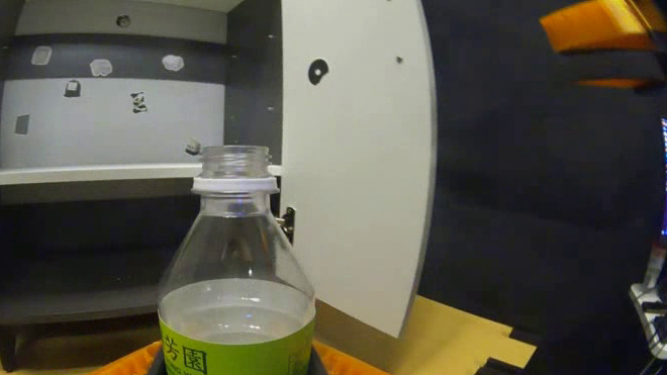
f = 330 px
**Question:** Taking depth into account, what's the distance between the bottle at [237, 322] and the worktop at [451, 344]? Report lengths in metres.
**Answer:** 0.572 metres

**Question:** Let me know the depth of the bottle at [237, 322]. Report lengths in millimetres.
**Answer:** 89 millimetres

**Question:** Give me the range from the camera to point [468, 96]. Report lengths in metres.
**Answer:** 1.074 metres

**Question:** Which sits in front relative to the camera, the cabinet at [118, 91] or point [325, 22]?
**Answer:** point [325, 22]

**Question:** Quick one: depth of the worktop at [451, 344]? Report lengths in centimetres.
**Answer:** 51.5 centimetres

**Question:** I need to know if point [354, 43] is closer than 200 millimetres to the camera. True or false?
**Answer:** false

